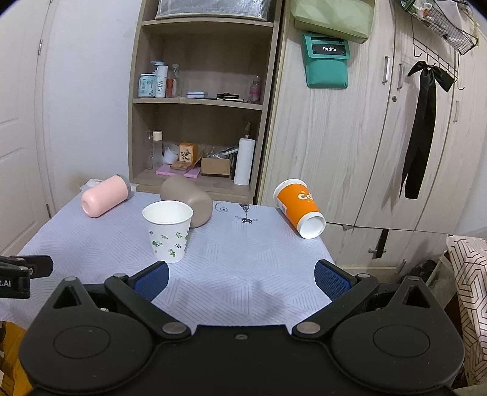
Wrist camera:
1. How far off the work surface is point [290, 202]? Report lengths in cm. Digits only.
4.6
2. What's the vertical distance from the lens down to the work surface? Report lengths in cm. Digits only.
24.0
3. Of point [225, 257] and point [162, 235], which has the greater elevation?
point [162, 235]
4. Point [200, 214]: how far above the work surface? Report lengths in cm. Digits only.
3.1
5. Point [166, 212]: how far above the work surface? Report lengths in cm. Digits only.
6.5
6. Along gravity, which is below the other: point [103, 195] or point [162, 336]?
point [103, 195]
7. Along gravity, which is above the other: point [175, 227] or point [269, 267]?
point [175, 227]
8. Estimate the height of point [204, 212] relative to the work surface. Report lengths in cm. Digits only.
3.4
